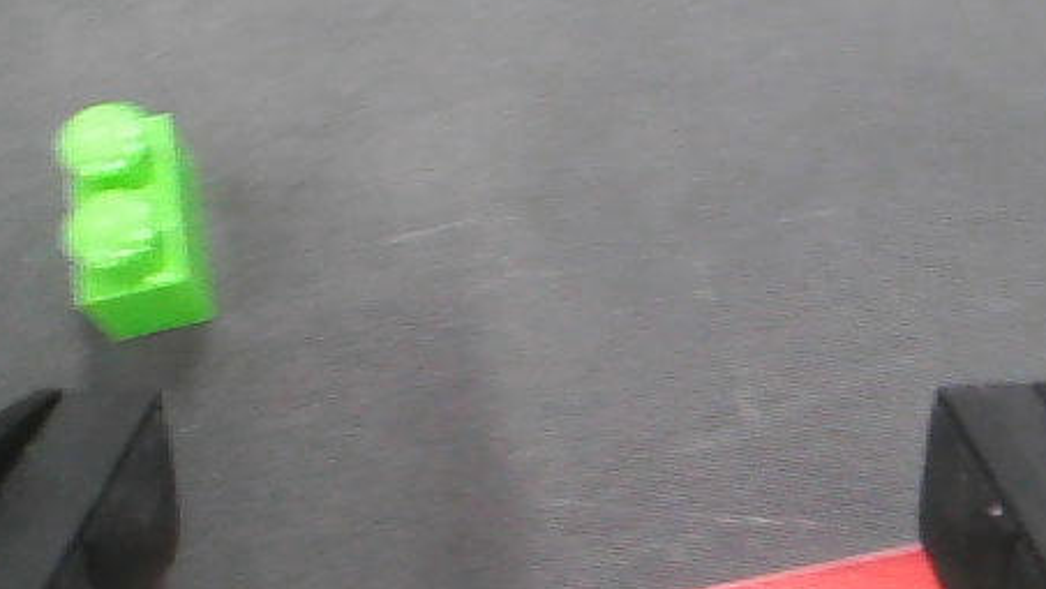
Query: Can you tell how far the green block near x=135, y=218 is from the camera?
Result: 34.7 cm.
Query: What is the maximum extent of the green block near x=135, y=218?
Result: 7.7 cm.
